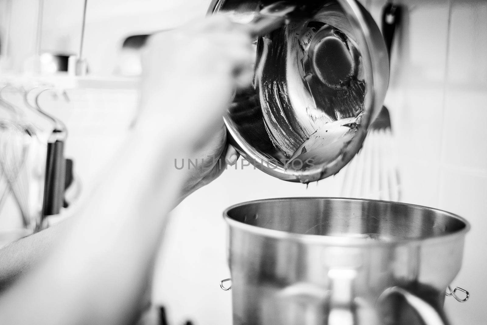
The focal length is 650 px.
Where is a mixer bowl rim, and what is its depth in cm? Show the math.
Pixel: (344, 239)
Edge pixels: (225, 220), (466, 231)
Size in the image = √((466 − 225)² + (231 − 220)²) = 241 px
True size ≈ 20.3 cm
Depth = focal length × true size / size in the image = 650 × 20.3 / 241 = 54.8 cm
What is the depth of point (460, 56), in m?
0.798
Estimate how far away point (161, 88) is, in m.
0.592
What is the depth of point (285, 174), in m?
0.749
